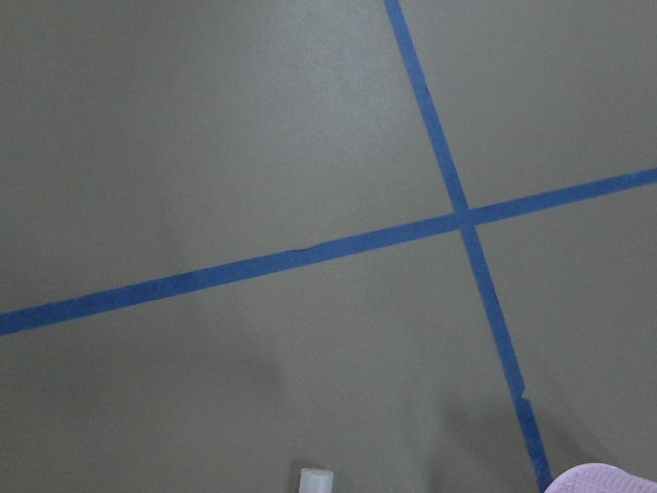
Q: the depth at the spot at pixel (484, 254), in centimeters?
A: 27.7
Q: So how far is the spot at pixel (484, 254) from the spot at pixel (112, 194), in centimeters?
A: 20.6
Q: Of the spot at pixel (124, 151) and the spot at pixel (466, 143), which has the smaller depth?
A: spot at pixel (124, 151)
